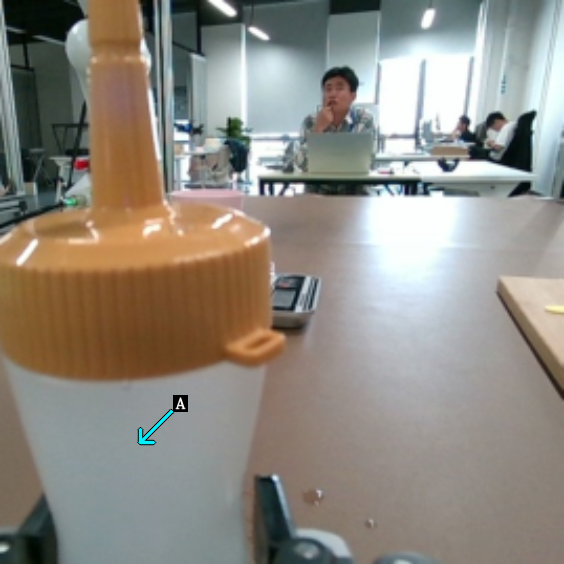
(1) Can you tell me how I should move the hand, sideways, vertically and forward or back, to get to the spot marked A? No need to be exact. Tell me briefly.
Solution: 1 millimetre left, 45 millimetres up and 69 millimetres back.
